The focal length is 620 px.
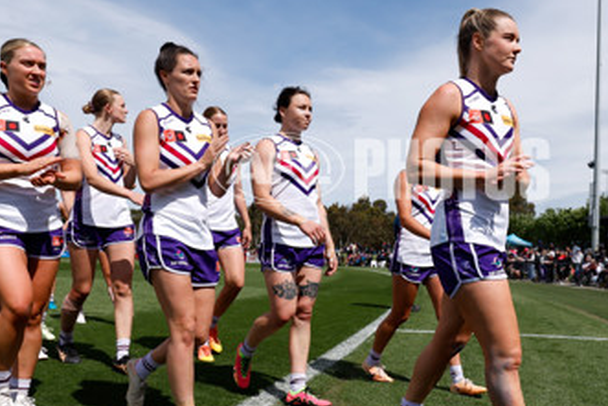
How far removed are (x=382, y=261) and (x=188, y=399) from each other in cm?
5064

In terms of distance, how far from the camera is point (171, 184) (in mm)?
3536

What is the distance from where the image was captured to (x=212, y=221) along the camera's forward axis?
6.06 m

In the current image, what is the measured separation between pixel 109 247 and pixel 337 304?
7.05m

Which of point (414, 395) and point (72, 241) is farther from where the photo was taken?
point (72, 241)

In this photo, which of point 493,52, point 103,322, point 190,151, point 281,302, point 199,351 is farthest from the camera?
point 103,322

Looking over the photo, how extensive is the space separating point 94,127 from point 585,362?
5.37 meters

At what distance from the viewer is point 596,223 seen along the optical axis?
33.5 meters

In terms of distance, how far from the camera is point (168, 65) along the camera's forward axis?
3779 millimetres

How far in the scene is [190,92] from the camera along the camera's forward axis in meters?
3.73

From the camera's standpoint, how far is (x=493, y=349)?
9.25 feet

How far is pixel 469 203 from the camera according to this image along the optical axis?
2.88 m

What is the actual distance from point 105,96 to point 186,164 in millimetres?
2971

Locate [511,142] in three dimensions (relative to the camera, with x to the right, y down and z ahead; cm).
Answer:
(107, -31, 305)

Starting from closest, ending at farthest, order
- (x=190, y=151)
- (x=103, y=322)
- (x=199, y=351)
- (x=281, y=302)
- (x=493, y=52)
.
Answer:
(x=493, y=52) → (x=190, y=151) → (x=281, y=302) → (x=199, y=351) → (x=103, y=322)

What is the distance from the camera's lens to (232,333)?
794cm

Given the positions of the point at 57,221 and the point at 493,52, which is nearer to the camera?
the point at 493,52

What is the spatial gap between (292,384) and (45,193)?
6.69 ft

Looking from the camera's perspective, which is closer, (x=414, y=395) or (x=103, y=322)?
(x=414, y=395)

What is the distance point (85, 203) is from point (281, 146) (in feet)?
7.57

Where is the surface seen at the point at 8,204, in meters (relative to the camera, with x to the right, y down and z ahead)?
(-1.71, 0.00, 3.87)

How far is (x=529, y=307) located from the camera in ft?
38.7

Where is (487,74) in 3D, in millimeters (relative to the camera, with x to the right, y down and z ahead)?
(939, -658, 3032)
